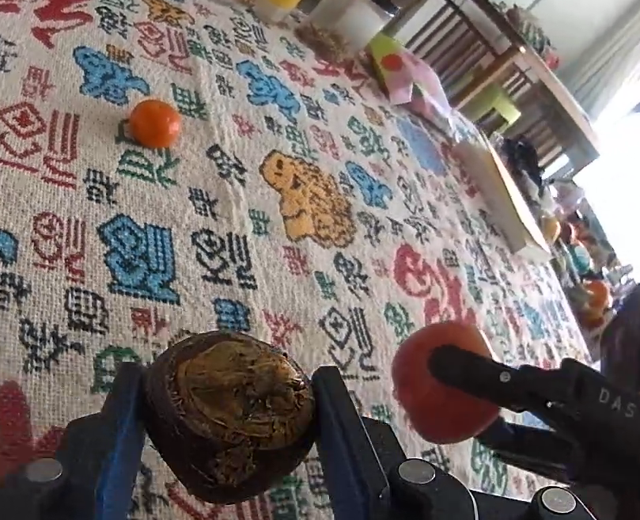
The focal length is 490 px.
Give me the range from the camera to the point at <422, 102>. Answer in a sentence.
The range from the camera to the point at <422, 102> is 66.9cm.
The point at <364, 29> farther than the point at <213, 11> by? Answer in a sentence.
From the viewpoint, the point at <364, 29> is farther than the point at <213, 11> by approximately 10.9cm.
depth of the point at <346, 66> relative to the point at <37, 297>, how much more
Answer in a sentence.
The extra depth of the point at <346, 66> over the point at <37, 297> is 43.8cm.
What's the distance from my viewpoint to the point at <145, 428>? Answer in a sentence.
Looking through the camera, the point at <145, 428> is about 10.2cm away.
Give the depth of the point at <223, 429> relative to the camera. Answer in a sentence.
The camera depth at the point at <223, 429> is 9.6cm.
